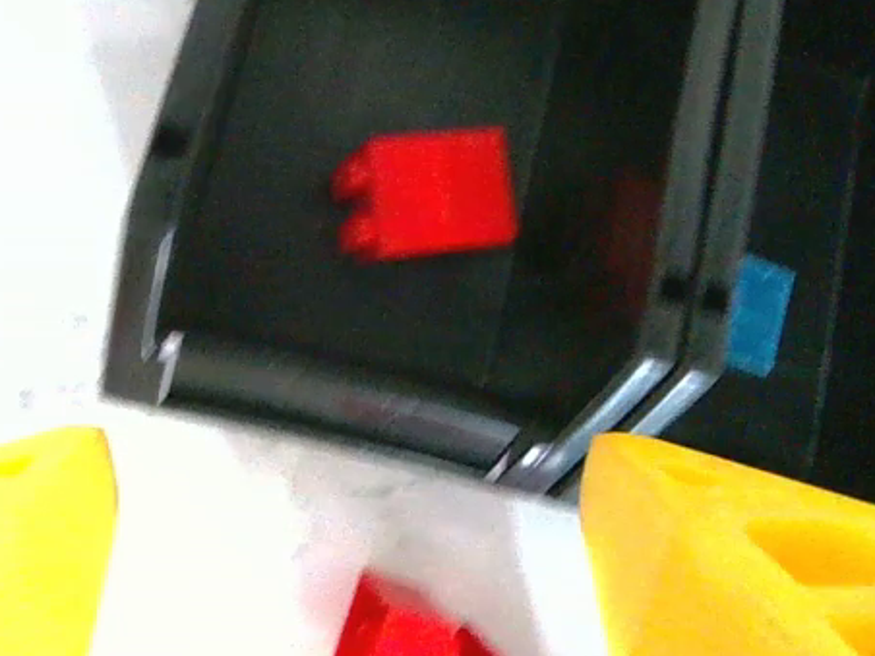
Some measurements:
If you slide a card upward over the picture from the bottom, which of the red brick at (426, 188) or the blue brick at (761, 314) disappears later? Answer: the red brick
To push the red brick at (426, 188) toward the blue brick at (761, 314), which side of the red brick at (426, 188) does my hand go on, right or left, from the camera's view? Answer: left
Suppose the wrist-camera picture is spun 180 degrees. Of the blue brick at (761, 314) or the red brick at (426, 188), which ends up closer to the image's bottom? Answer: the red brick
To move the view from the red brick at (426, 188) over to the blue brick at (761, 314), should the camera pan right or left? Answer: right
